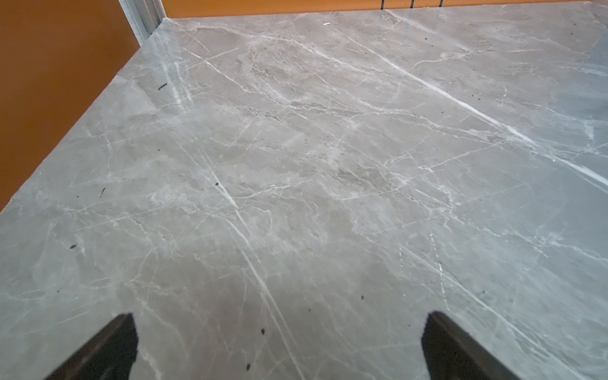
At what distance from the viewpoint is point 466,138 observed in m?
0.230

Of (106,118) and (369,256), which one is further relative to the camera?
(106,118)

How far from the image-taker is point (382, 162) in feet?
0.727

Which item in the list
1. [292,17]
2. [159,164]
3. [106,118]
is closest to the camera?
[159,164]

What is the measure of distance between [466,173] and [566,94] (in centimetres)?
12.4

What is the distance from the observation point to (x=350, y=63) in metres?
0.296

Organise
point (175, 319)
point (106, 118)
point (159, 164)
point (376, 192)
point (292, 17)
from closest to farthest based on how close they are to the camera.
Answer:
point (175, 319)
point (376, 192)
point (159, 164)
point (106, 118)
point (292, 17)

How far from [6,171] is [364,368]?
304 mm

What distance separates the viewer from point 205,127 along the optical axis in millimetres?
255

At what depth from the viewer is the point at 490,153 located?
221mm

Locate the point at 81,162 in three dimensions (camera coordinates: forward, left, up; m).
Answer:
(0.239, 0.191, 0.022)

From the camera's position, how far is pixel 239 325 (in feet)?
0.535

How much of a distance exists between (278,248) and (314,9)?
0.344m

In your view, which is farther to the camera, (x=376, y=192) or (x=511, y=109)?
(x=511, y=109)

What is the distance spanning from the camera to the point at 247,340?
0.522 feet

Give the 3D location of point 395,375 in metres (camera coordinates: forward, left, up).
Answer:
(0.149, -0.041, -0.079)

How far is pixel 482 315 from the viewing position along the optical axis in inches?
6.37

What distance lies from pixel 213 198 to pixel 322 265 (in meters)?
0.089

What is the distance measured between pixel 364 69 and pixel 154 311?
0.843 ft

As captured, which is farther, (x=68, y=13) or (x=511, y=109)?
(x=68, y=13)

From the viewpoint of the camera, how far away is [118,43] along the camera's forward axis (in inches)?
13.82

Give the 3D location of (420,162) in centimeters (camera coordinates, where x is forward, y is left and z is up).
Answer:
(21.9, -8.2, 2.0)

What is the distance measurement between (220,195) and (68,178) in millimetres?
135
